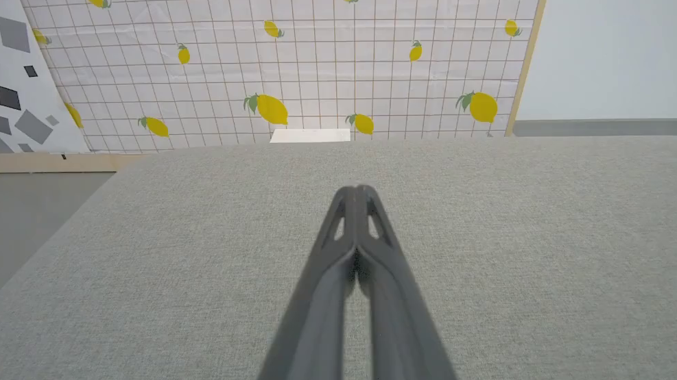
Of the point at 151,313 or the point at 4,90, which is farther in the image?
the point at 4,90

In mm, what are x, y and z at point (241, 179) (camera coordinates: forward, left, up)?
(355, 103, 12)

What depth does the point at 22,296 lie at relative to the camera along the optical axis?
26.2 cm

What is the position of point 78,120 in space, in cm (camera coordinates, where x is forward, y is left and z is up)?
(86.3, 67.7, 18.2)

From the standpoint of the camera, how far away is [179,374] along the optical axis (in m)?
0.199

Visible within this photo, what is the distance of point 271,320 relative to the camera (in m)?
0.222

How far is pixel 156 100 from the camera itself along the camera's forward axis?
832 mm

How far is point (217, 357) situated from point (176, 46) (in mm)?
757

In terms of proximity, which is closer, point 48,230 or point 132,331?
point 132,331

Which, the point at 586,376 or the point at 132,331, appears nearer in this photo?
the point at 586,376

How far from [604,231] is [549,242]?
0.052 metres

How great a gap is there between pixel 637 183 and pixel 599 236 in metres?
0.112

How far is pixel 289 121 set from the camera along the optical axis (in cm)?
86.2

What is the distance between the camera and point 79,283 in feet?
0.869

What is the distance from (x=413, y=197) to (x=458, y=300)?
0.357ft

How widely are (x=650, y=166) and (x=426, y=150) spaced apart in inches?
9.33

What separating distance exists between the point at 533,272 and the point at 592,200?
0.118m

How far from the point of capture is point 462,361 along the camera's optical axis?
0.644 ft

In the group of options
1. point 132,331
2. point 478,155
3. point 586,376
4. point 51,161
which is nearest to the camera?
point 586,376

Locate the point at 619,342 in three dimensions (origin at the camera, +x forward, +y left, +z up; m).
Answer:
(0.200, -0.168, -0.092)

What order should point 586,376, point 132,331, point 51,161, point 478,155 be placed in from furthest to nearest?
1. point 51,161
2. point 478,155
3. point 132,331
4. point 586,376

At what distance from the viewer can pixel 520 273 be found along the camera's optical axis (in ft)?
0.781

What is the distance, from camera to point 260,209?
1.019ft
